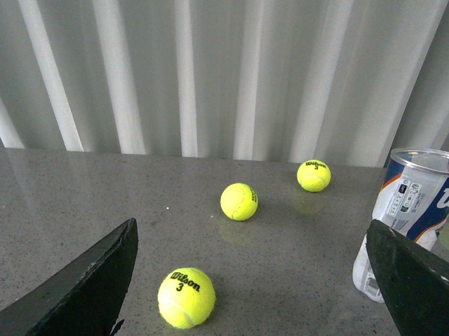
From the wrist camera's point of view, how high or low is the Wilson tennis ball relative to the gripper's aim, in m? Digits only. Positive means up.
-0.207
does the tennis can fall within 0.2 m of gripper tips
No
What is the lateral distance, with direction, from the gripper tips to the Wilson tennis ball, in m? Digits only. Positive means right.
-0.051
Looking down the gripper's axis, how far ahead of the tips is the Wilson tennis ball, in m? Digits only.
0.122
